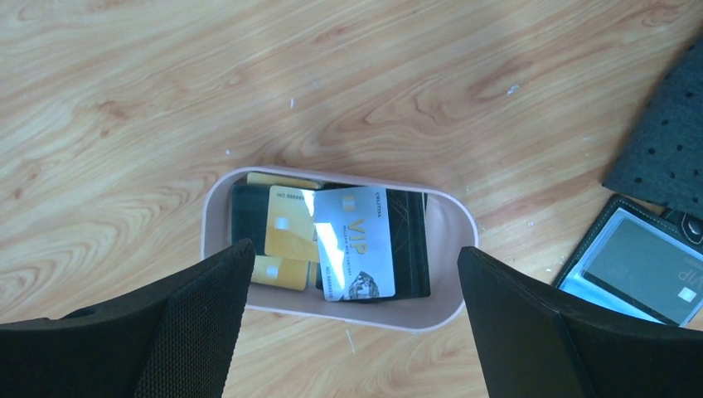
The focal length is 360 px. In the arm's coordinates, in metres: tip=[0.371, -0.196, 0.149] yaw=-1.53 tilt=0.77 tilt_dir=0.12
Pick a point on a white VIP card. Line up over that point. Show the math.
White VIP card: at (352, 225)
Where the gripper would land: (369, 211)
Error right in the picture ~ -0.012 m
Error up in the picture ~ -0.011 m
Picture right, in the arm's axes = (cos(yaw), sin(yaw)) = (cos(-1.53), sin(-1.53)) = (0.041, -0.999)
Picture up, in the arm's axes = (-sin(yaw), cos(yaw)) = (0.999, 0.041)
Move = error right * picture right + error up * picture up = -0.012 * (0.041, -0.999) + (-0.011) * (0.999, 0.041) = (-0.011, 0.012) m
Goal = tip + move = (0.371, -0.196) + (-0.011, 0.012) = (0.360, -0.184) m
Length of the move = sqrt((-0.011)**2 + 0.012**2) = 0.016 m
Already lined up (within 0.02 m)? 0.016 < 0.02, so yes
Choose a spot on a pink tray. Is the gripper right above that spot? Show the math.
Pink tray: at (416, 315)
Where the gripper would land: (369, 211)
Error right in the picture ~ 0.037 m
Error up in the picture ~ -0.076 m
Picture right, in the arm's axes = (cos(yaw), sin(yaw)) = (cos(-1.53), sin(-1.53)) = (0.041, -0.999)
Picture up, in the arm's axes = (-sin(yaw), cos(yaw)) = (0.999, 0.041)
Move = error right * picture right + error up * picture up = 0.037 * (0.041, -0.999) + (-0.076) * (0.999, 0.041) = (-0.074, -0.040) m
Goal = tip + move = (0.371, -0.196) + (-0.074, -0.040) = (0.297, -0.236) m
Length of the move = sqrt((-0.074)**2 + (-0.040)**2) = 0.084 m
Lined up (within 0.02 m)? 0.084 >= 0.02, so no
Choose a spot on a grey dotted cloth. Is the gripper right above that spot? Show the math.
Grey dotted cloth: at (655, 174)
Where the gripper would land: (369, 211)
Error right in the picture ~ 0.194 m
Error up in the picture ~ 0.032 m
Picture right, in the arm's axes = (cos(yaw), sin(yaw)) = (cos(-1.53), sin(-1.53)) = (0.041, -0.999)
Picture up, in the arm's axes = (-sin(yaw), cos(yaw)) = (0.999, 0.041)
Move = error right * picture right + error up * picture up = 0.194 * (0.041, -0.999) + 0.032 * (0.999, 0.041) = (0.040, -0.192) m
Goal = tip + move = (0.371, -0.196) + (0.040, -0.192) = (0.411, -0.388) m
Length of the move = sqrt(0.040**2 + (-0.192)**2) = 0.196 m
Lined up (within 0.02 m)? 0.196 >= 0.02, so no
